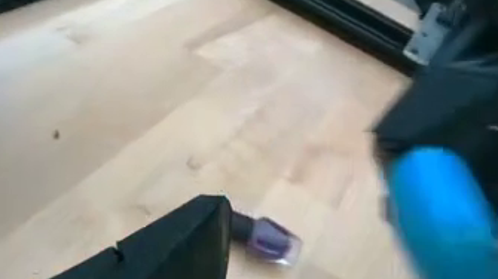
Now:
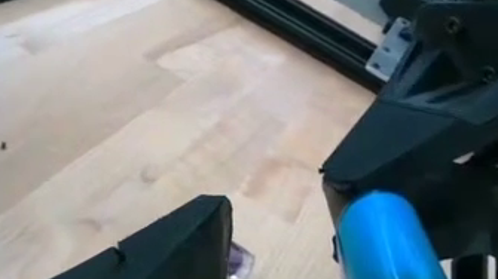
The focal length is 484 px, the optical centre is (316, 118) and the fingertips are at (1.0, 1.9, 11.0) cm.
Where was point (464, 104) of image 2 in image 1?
out of view
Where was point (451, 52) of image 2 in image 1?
out of view
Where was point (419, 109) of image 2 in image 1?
[468, 72]
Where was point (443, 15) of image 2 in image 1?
out of view
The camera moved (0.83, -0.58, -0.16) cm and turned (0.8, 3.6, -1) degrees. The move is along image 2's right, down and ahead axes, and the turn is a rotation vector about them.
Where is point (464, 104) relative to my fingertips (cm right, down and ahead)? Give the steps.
Same point in image 1: out of view, so can't triangulate
Estimated depth ≈ 12.0 cm
Right of the camera = (x - centre x) * depth / focal length = (464 - 316) * 12.0 / 484 = 3.7 cm
Down from the camera = (y - centre y) * depth / focal length = (104 - 118) * 12.0 / 484 = -0.3 cm
Offset = (right, down, depth) - fingertips = (3.7, -0.3, 12.0) - (1.0, 1.9, 11.0) = (2.7, -2.2, 1.0) cm
Between the fingers? no
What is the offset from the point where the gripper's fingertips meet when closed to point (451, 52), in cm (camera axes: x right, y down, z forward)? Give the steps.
Same point in image 1: out of view, so can't triangulate
Estimated depth ≈ 14.9 cm
Right of the camera = (x - centre x) * depth / focal length = (451 - 316) * 14.9 / 484 = 4.2 cm
Down from the camera = (y - centre y) * depth / focal length = (52 - 118) * 14.9 / 484 = -2.0 cm
Offset = (right, down, depth) - fingertips = (4.2, -2.0, 14.9) - (1.0, 1.9, 11.0) = (3.2, -3.9, 3.9) cm
Between the fingers? no
